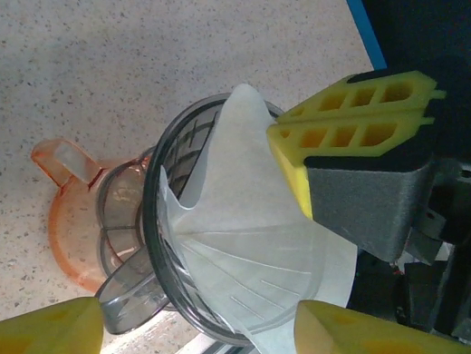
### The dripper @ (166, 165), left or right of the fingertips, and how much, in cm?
1.2 to the left

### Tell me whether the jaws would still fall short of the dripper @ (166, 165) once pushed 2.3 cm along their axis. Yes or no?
yes

